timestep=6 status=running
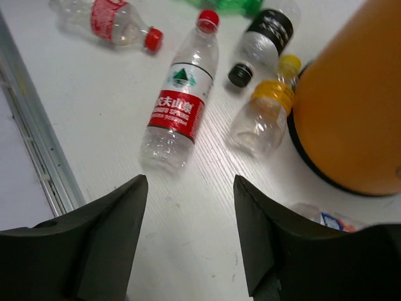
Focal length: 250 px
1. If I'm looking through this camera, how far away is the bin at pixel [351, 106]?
23.2 centimetres from the camera.
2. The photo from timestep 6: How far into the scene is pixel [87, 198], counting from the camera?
32.6 centimetres or so.
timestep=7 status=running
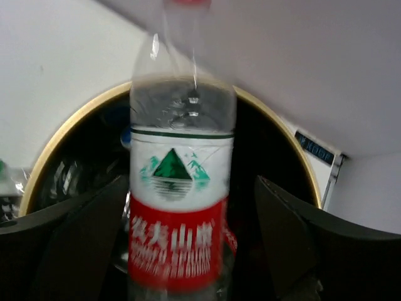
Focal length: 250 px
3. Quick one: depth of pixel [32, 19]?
42.4 centimetres or so.
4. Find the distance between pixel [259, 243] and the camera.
It's 25.8 centimetres away.
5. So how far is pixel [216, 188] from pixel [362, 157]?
approx 54.2 centimetres
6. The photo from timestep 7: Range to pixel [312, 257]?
Around 7.6 centimetres.
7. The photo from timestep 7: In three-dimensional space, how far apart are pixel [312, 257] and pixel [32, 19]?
About 54.7 centimetres, straight-line.
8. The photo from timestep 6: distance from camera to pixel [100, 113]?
About 35.2 centimetres from the camera.
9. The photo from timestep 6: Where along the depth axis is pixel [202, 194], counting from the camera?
Estimated at 33.3 centimetres.
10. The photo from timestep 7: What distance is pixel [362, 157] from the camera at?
Its depth is about 55.0 centimetres.
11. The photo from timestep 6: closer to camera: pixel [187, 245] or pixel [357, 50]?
Pixel [357, 50] is nearer the lens.
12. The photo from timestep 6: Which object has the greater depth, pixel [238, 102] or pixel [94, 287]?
That would be pixel [238, 102].
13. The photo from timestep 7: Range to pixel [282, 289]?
About 10.3 centimetres from the camera.
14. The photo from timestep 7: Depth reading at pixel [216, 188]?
14.2 centimetres or so.
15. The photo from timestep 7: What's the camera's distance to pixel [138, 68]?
About 46.1 centimetres.
